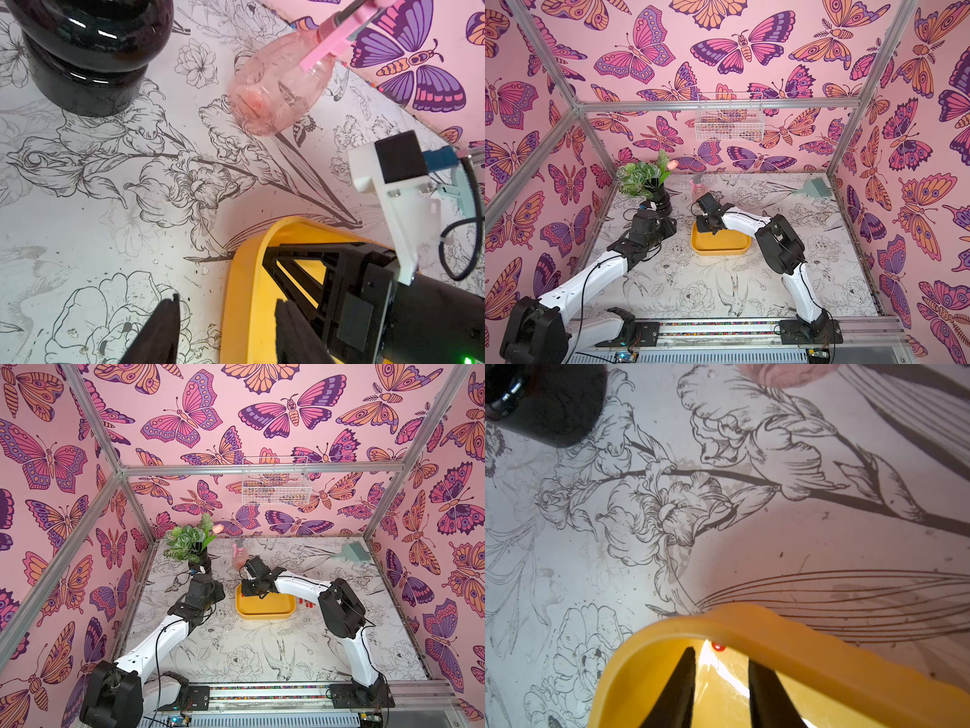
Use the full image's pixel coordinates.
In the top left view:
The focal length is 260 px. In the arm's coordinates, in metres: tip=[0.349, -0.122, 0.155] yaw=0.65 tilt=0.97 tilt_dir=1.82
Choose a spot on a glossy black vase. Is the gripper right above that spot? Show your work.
Glossy black vase: pixel (88, 34)
Where the gripper would land: (142, 298)
Offset right in the image ≈ -0.070 m
Offset up in the image ≈ 0.136 m
Image right, in the arm's axes = (cos(yaw), sin(yaw)) = (cos(0.65), sin(0.65)) = (0.796, 0.605)
Image up, in the arm's axes = (-sin(yaw), cos(yaw)) = (-0.605, 0.796)
Move = offset right × image right + offset up × image up = -0.070 × (0.796, 0.605) + 0.136 × (-0.605, 0.796) = (-0.138, 0.066) m
Target = tip + move = (0.349, -0.122) + (-0.138, 0.066) = (0.211, -0.056) m
Distance to move = √((-0.138)² + 0.066²) = 0.153 m
Lined up (within 0.02 m)? 0.153 ≥ 0.02, so no
